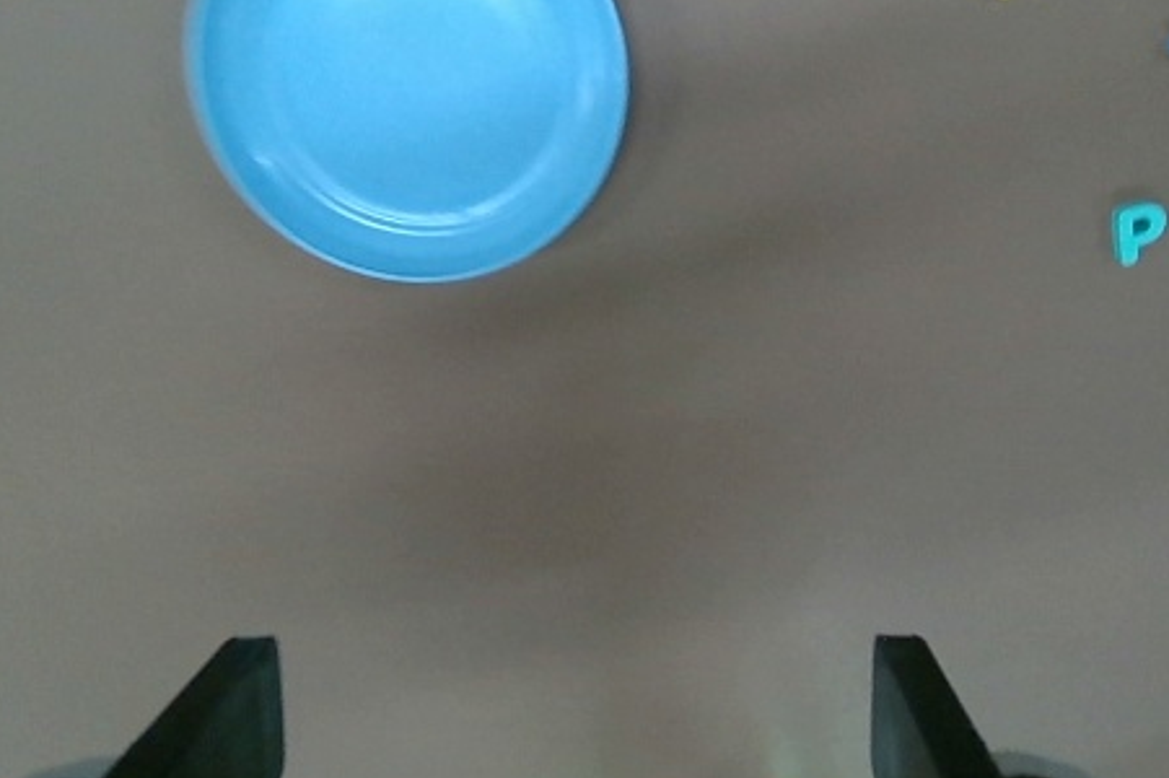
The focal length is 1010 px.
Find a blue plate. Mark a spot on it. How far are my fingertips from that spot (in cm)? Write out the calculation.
Where the fingertips would meet: at (580, 658), depth ≈ 16.4 cm
Blue plate: at (408, 63), depth ≈ 47.4 cm
Ahead = object depth - fingertip depth = 47.4 - 16.4 = 31.0 cm
Right of the fingertips ≈ -10.1 cm
Down from the fingertips ≈ -16.4 cm
Straight-line distance = √(ahead² + right² + down²) = √(31.0² + (-10.1)² + (-16.4)²) = 36.5 cm
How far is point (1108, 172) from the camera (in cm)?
51.5
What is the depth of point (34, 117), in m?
0.48
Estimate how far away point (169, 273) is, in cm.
51.0
